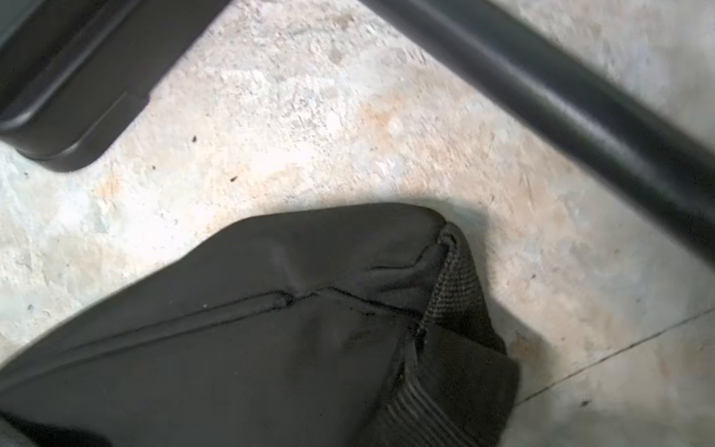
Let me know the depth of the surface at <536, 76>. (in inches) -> 4.5 inches
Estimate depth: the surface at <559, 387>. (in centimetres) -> 11.6 centimetres
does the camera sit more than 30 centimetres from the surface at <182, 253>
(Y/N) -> N
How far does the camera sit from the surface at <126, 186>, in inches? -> 6.7 inches
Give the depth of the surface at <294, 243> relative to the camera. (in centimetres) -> 13.4 centimetres
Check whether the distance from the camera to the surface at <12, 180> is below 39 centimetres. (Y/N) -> Y
